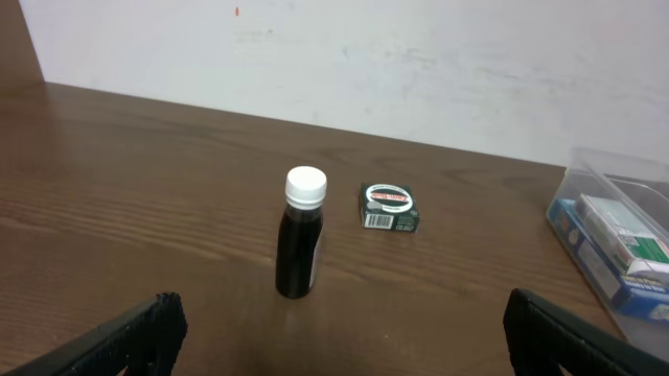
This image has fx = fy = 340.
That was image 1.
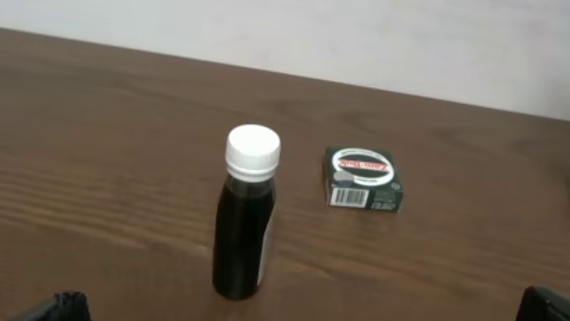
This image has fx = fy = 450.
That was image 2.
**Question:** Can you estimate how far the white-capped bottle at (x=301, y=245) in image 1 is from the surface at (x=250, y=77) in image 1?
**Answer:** 405 mm.

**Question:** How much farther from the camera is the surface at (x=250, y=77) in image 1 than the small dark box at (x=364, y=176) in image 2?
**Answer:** 188 mm.

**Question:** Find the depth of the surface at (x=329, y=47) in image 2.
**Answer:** 584 mm.

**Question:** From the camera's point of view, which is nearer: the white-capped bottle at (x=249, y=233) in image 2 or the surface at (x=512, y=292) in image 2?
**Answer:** The white-capped bottle at (x=249, y=233) in image 2.

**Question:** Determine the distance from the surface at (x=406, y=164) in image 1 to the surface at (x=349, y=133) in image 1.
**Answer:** 123 mm.

